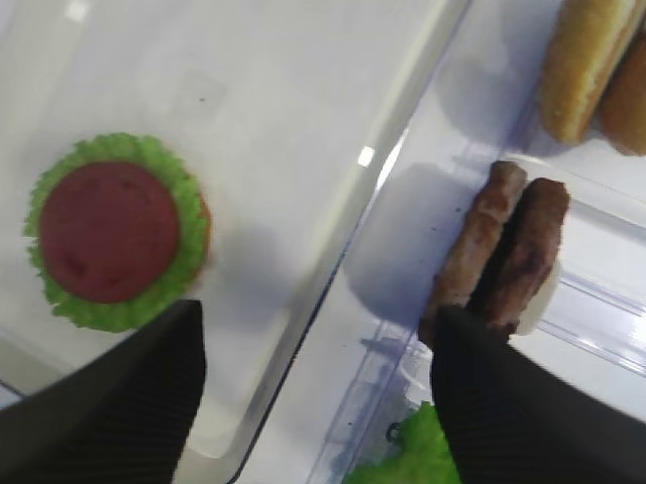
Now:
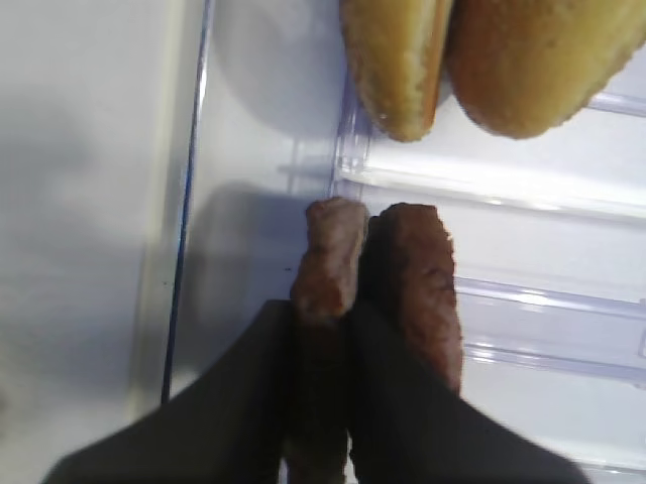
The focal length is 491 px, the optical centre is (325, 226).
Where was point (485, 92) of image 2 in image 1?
[625, 118]
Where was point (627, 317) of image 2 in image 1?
out of view
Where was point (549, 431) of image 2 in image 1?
hidden
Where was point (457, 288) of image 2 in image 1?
[562, 278]
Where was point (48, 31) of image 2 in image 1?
[334, 36]
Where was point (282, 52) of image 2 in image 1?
[479, 82]
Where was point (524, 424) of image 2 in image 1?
hidden
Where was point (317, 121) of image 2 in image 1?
[490, 132]
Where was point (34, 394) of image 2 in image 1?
[239, 263]
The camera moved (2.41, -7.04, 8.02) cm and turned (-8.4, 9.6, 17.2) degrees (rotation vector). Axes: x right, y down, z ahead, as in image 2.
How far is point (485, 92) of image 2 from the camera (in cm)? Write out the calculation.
Match in image 1: (625, 118)
Lens distortion: small
Corrected for the turn = (625, 118) rotated by (8.4, -9.6, -17.2) degrees = (482, -20)
Parallax in y = -20 − 92 = -112 px
Pixels from centre = -20 − 226 = -246 px
Depth = (focal length × move down − pixels from centre × move ahead) ÷ parallax = (491 × (-7.04) − (-246) × 8.02) ÷ (-112) = (-3456.64 − (-1972.92)) ÷ (-112) = -1483.72 ÷ (-112) = 13.2 cm
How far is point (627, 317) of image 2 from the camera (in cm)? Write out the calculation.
Match in image 1: out of view, so can't triangulate
Depth ≈ 21.4 cm
